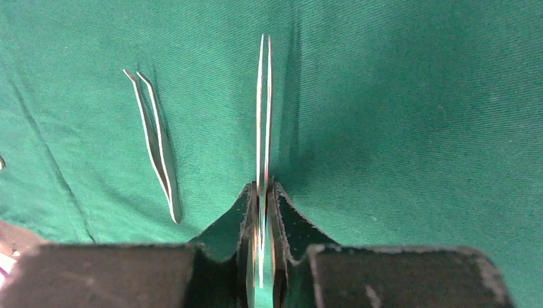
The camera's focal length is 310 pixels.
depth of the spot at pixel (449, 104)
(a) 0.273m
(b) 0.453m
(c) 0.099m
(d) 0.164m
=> (c) 0.099m
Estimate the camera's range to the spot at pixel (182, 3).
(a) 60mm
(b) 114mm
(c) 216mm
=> (b) 114mm
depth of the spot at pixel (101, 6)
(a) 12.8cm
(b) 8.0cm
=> (a) 12.8cm
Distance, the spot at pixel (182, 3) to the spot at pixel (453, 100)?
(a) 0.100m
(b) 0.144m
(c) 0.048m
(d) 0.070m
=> (a) 0.100m
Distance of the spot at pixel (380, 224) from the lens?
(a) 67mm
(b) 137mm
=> (b) 137mm
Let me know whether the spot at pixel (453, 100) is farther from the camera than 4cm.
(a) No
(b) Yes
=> (b) Yes
